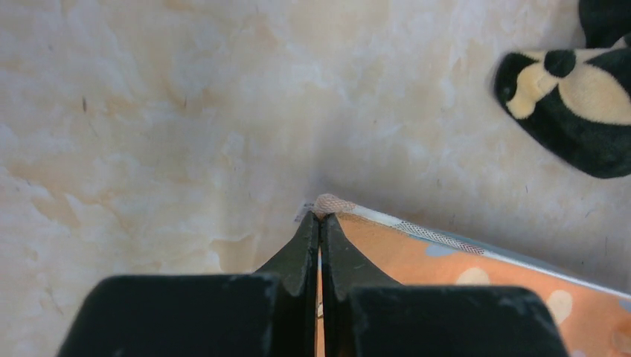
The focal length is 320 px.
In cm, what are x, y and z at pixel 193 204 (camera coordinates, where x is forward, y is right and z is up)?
(21.7, -8.6, -1.8)

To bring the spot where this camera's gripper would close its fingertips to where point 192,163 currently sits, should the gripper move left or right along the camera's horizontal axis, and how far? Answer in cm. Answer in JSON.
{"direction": "left", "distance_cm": 8.5}

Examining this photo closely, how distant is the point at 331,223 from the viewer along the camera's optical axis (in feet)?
0.416

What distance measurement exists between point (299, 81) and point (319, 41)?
0.032 meters

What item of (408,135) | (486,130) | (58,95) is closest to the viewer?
(58,95)

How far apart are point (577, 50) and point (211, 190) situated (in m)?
0.320

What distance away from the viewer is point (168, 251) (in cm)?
21.7

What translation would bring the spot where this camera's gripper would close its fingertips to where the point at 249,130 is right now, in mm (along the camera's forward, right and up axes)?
(73, -49, 52)

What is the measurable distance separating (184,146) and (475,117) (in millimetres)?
238

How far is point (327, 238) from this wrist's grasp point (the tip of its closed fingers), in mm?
40

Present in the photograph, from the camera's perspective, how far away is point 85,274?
0.203 meters

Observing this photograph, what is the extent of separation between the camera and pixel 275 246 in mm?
240

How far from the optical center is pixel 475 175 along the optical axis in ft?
0.951

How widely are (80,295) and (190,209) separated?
86 mm

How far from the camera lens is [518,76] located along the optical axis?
275 millimetres

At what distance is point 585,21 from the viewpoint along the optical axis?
0.299 metres

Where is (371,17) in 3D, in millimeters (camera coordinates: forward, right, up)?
(238, 38, 120)

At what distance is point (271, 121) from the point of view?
22.6 centimetres

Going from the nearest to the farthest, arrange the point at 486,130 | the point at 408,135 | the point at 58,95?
1. the point at 58,95
2. the point at 408,135
3. the point at 486,130

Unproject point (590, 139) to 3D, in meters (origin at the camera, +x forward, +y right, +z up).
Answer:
(0.279, 0.237, 0.034)

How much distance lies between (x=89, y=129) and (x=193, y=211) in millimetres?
79

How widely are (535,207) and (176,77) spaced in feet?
1.124

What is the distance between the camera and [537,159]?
31.2cm

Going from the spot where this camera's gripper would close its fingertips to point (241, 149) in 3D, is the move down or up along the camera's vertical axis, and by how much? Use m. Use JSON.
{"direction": "up", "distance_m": 0.039}

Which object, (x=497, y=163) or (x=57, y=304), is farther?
(x=497, y=163)

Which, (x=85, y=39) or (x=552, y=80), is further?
(x=552, y=80)
